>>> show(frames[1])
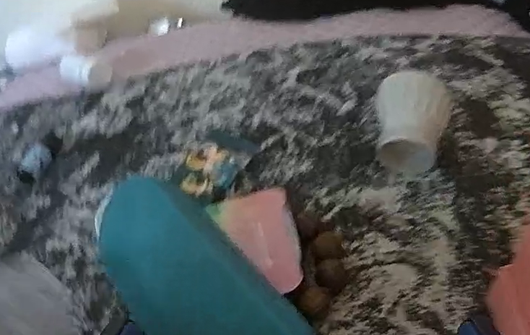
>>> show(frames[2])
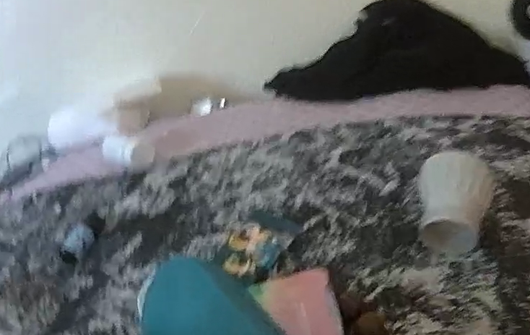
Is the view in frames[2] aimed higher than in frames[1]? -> yes
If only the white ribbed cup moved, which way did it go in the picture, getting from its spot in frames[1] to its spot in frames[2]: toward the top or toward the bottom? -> toward the bottom
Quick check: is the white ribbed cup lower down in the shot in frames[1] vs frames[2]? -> no
